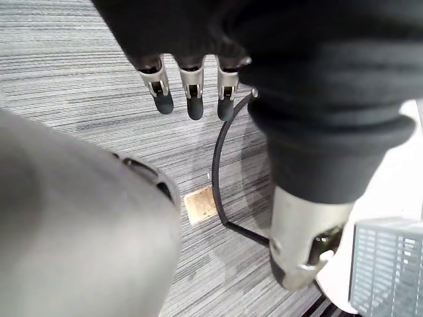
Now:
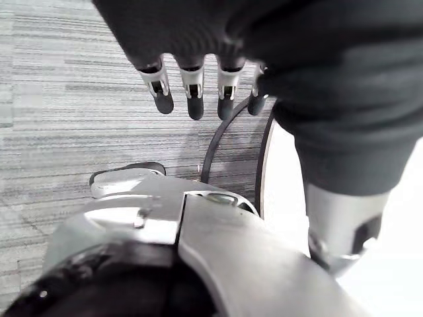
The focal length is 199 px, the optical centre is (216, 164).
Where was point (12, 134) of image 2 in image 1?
hidden
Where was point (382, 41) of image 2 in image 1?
on the gripper
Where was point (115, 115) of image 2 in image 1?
[133, 146]
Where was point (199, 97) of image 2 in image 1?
on the gripper
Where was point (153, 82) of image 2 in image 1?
on the gripper
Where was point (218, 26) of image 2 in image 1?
on the gripper
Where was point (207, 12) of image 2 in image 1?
on the gripper
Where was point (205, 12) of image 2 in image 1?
on the gripper
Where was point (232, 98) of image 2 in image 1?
on the gripper
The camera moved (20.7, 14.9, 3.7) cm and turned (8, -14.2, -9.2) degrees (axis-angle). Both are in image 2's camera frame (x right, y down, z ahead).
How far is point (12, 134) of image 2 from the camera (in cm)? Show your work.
In image 1: hidden, so can't triangulate
Depth ≈ 51.5 cm
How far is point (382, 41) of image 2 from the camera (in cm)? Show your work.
In image 1: it moves with the camera, so can't triangulate
Depth ≈ 4.8 cm
